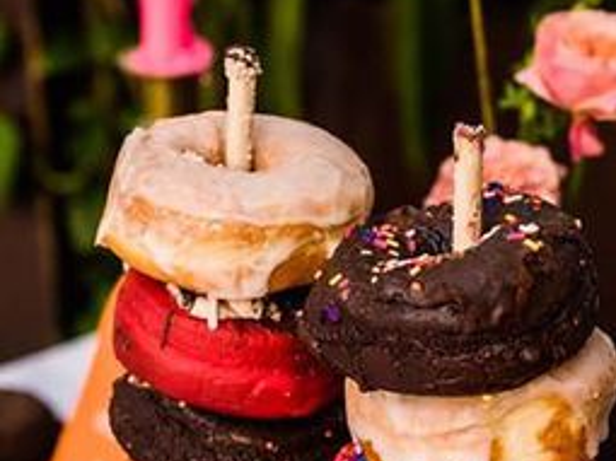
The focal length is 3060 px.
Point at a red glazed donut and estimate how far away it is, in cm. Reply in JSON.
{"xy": [216, 358], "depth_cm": 100.9}
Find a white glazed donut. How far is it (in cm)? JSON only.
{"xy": [233, 203], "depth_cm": 98.6}
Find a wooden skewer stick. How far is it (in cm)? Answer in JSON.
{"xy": [467, 184], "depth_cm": 93.0}
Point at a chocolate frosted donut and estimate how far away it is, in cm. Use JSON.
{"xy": [455, 300], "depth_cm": 92.6}
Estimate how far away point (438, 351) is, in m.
0.935
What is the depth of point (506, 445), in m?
0.968
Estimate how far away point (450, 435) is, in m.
0.963
